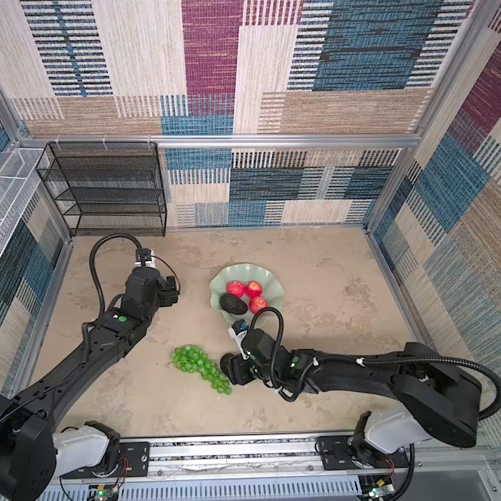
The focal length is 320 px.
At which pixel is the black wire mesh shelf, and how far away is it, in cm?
(99, 189), 112.1 cm
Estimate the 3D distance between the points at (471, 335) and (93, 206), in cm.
122.9
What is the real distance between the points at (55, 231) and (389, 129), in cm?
119.6
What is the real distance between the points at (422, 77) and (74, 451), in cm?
119.2
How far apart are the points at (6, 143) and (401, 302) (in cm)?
133.9
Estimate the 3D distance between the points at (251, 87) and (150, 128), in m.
0.316
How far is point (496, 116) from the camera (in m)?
0.718
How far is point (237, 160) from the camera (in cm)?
105.5
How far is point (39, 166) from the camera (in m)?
0.875
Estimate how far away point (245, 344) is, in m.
0.691
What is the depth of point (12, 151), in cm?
90.9
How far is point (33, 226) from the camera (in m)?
1.052
